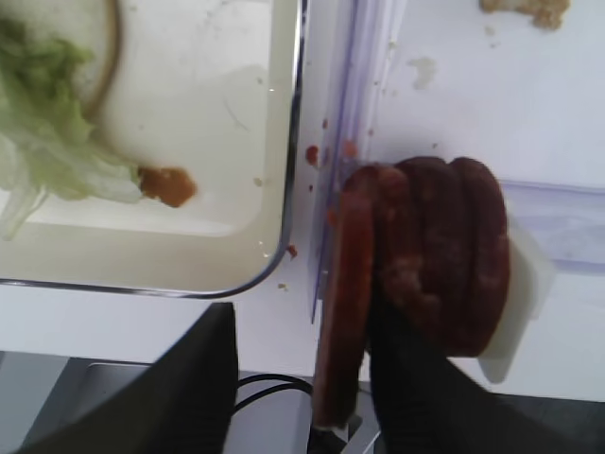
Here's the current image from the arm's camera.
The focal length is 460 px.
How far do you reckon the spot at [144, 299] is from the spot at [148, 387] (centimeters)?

12.1 cm

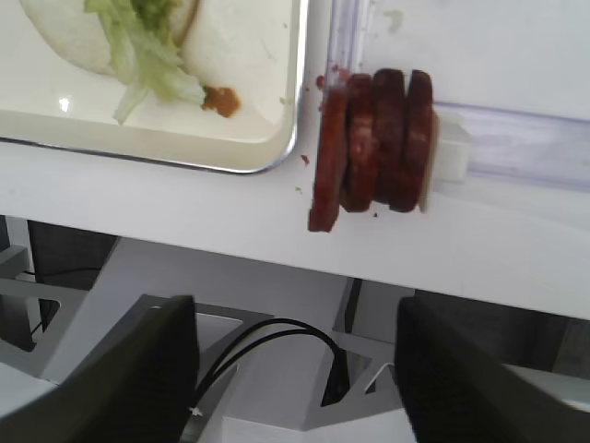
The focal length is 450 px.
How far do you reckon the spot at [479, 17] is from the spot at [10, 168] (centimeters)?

27.5 cm

